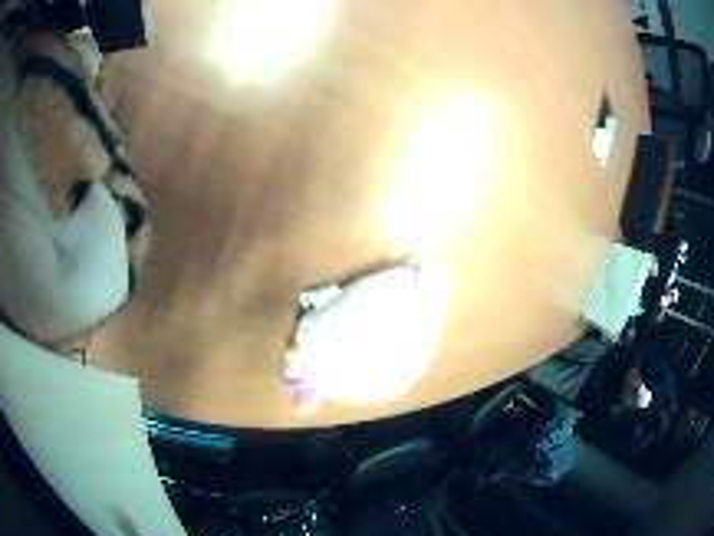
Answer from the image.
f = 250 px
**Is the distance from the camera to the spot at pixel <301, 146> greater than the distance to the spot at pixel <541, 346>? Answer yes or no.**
No

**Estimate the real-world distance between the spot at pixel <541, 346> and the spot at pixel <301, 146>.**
Roughly 86.8 cm

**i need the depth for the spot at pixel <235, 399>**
Roughly 27.0 cm

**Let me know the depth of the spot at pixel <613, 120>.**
Roughly 33.1 cm

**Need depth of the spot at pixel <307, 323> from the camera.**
Roughly 19.5 cm

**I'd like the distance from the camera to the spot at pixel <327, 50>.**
Roughly 13.5 cm

